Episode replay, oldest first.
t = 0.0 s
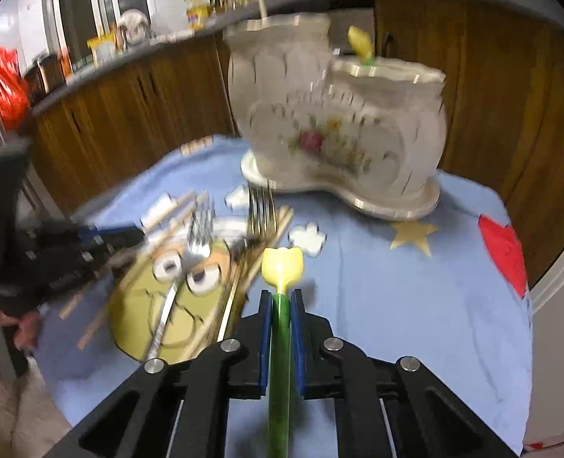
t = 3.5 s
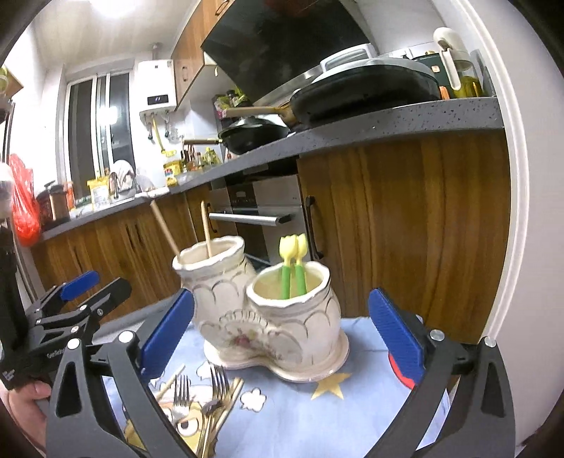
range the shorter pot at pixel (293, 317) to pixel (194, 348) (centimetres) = 20
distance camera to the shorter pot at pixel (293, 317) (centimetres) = 17
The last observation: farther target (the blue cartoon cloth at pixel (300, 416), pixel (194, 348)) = pixel (194, 348)
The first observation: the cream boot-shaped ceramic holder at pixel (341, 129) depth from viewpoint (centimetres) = 15
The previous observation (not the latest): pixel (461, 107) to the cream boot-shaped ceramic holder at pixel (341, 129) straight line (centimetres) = 29
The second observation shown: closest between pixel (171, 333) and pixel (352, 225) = pixel (171, 333)
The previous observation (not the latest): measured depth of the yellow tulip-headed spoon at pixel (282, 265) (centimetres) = 14
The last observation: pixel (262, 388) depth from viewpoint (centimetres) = 20
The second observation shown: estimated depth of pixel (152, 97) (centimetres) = 135
